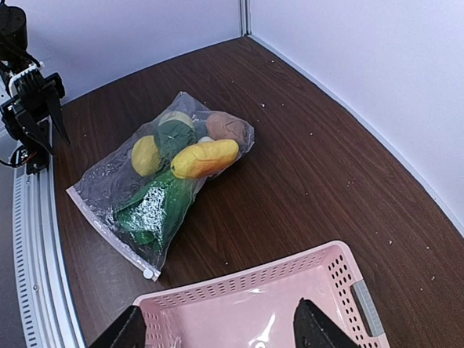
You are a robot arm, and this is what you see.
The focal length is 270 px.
Lining the jaws up with the pink perforated basket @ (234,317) requires a translation of 0.02 m to the right and 0.25 m down.
Moving straight along its axis, the tool tip reaches the level of the pink perforated basket after 0.18 m.
